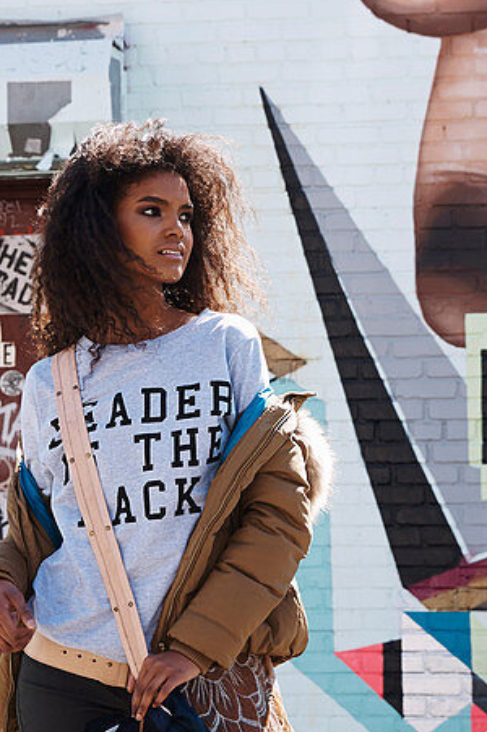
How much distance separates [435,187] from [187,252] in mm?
4154

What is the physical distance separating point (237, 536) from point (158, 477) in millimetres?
188

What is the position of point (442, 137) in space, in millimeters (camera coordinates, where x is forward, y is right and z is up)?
(7653, 802, 925)

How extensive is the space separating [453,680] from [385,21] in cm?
267

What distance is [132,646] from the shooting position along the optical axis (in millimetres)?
3369

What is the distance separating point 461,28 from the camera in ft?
25.2

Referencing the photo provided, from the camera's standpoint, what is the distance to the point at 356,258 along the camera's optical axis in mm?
7648

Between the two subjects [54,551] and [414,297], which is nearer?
[54,551]

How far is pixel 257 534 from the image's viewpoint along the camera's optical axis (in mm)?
3379

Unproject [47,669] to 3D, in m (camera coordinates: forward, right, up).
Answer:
(3.48, -0.36, -0.57)

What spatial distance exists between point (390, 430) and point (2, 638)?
4.26 m

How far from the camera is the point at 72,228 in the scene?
363 cm

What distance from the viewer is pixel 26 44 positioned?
300 inches

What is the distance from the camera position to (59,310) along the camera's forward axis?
3.63 meters

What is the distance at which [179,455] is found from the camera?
11.4 feet

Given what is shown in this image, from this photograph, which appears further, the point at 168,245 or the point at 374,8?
the point at 374,8

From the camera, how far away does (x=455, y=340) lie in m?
7.61

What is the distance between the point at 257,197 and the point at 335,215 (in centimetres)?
33

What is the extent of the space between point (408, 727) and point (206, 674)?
4192 millimetres

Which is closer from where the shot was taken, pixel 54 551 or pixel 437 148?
pixel 54 551

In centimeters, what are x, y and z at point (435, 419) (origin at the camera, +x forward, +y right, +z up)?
(759, 77, -22)
